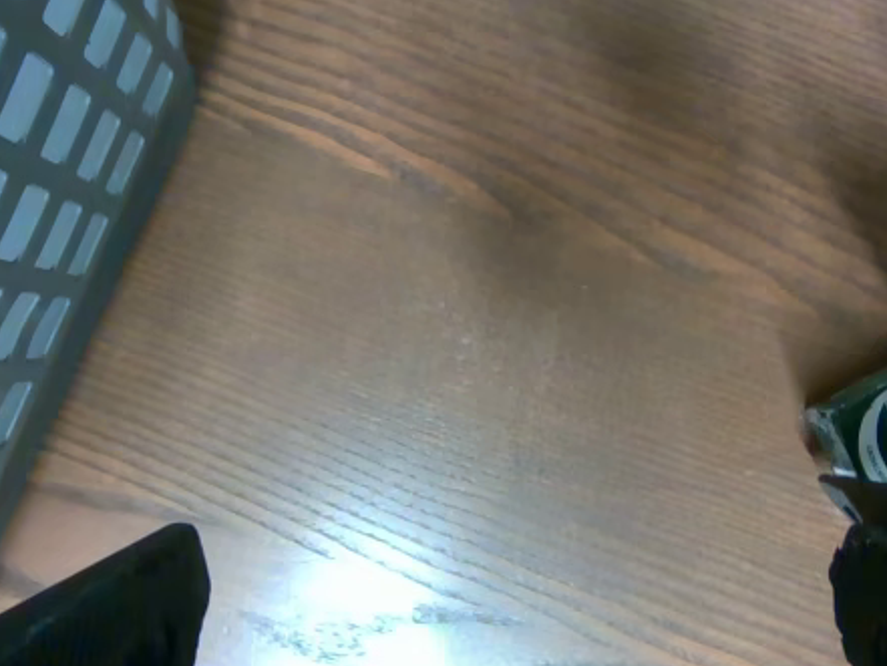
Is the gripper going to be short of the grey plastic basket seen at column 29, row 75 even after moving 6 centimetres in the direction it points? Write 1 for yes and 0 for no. 1
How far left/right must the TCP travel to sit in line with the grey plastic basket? left: 14.5 centimetres
